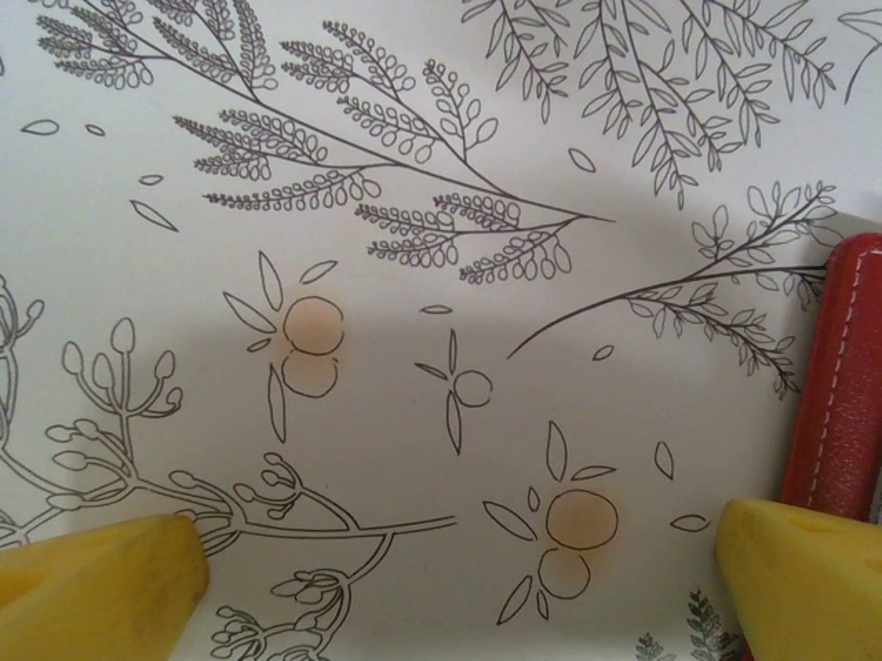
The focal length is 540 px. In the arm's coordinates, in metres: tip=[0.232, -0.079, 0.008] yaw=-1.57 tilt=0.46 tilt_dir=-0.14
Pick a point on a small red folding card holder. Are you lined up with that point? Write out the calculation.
Small red folding card holder: pixel (831, 474)
Where the gripper would land: (455, 527)
Gap right in the image: about 0.064 m
Gap up in the image: about 0.009 m
Image right, in the arm's axes = (cos(yaw), sin(yaw)) = (cos(-1.57), sin(-1.57)) = (0.001, -1.000)
Image up, in the arm's axes = (-sin(yaw), cos(yaw)) = (1.000, 0.001)
Move = gap right * image right + gap up * image up = 0.064 * (0.001, -1.000) + 0.009 * (1.000, 0.001) = (0.009, -0.064) m
New position = tip + move = (0.232, -0.079) + (0.009, -0.064) = (0.241, -0.143) m
Distance to move = sqrt(0.009^2 + (-0.064)^2) = 0.065 m
Lined up (within 0.02 m)? 0.065 >= 0.02, so no
